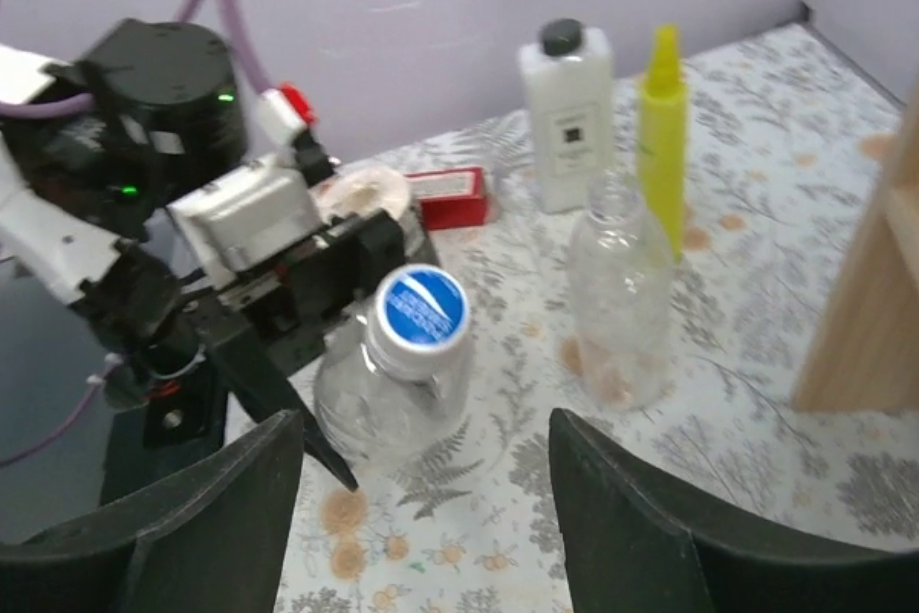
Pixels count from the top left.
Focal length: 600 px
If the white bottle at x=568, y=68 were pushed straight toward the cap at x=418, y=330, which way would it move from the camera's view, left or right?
left
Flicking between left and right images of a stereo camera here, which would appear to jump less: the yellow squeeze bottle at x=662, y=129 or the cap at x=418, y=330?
the yellow squeeze bottle
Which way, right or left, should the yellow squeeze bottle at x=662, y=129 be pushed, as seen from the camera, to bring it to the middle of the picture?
left
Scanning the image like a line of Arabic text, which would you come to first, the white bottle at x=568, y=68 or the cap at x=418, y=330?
the white bottle
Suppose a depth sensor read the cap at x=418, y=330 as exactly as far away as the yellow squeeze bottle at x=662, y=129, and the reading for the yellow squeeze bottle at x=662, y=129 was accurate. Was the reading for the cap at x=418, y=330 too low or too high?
too high
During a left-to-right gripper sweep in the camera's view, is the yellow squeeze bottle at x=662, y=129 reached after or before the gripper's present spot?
after
